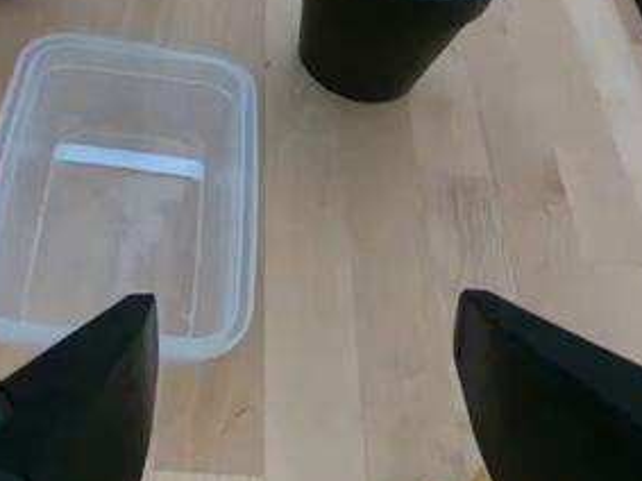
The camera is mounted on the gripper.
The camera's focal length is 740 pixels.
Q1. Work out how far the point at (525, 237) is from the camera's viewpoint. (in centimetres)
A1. 44.1

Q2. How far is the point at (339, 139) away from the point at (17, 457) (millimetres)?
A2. 395

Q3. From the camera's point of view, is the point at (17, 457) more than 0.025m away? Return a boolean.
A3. true

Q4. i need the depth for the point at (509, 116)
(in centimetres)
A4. 49.4

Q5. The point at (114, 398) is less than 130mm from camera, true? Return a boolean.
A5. true

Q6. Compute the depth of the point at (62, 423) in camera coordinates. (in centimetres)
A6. 6.5

